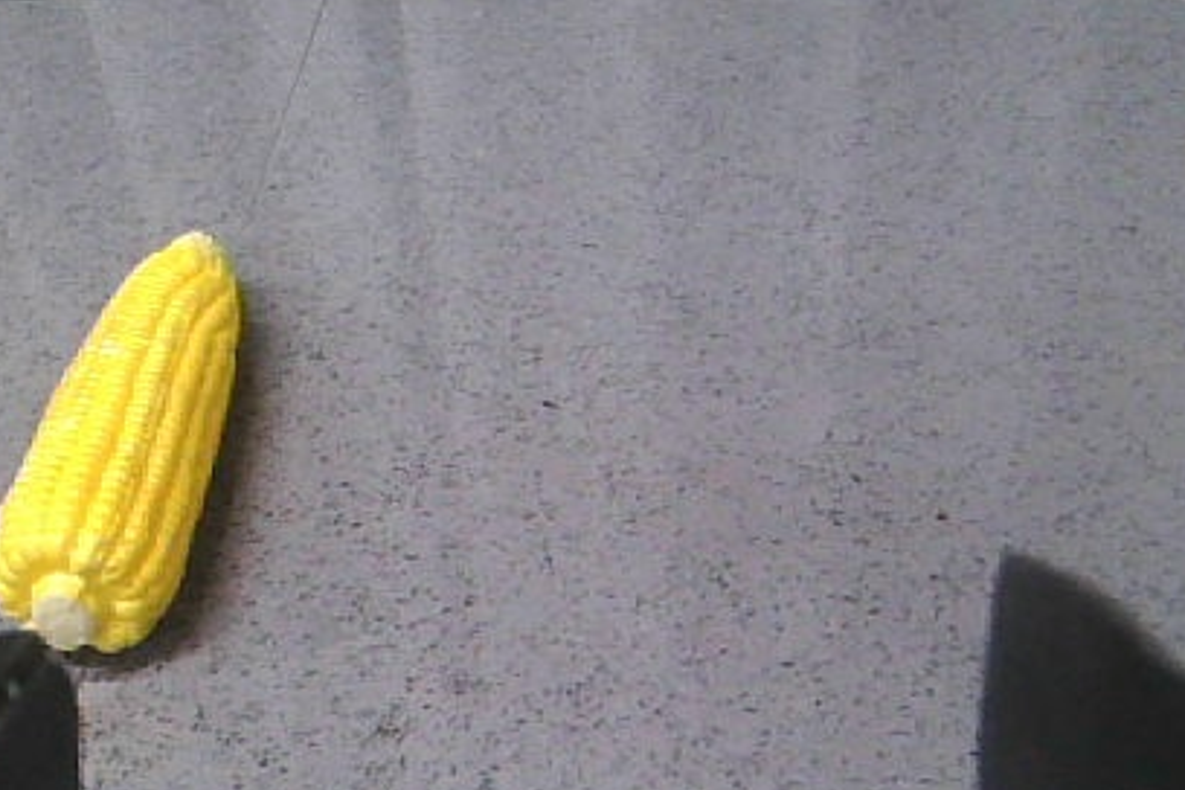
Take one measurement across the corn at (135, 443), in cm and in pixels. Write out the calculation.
Physical size ≈ 4.8 cm
Edges: (51, 401), (206, 479)
Apparent size = √((206 − 51)² + (479 − 401)²) = 174 px
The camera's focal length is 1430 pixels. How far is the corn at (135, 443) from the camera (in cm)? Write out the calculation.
Distance = focal length × physical size / apparent size = 1430 × 4.8 / 174 = 39.4 cm
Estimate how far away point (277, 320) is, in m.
0.51
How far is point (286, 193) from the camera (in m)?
0.59
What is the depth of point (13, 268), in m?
0.55
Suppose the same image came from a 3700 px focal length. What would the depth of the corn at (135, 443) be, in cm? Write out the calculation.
Distance = focal length × physical size / apparent size = 3700 × 4.8 / 174 = 102.1 cm
